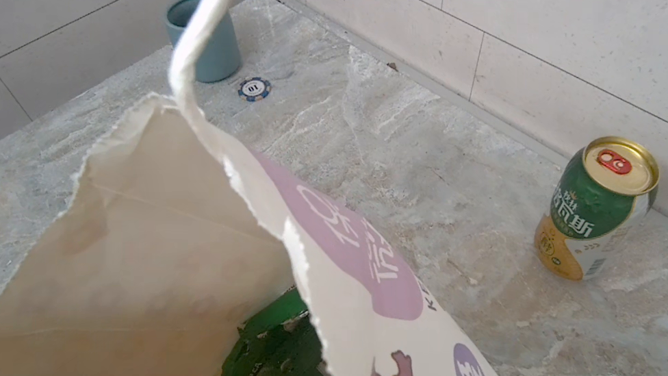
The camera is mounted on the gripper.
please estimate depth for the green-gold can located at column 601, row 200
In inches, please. 13.2 inches
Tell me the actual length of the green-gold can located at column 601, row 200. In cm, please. 11.9 centimeters
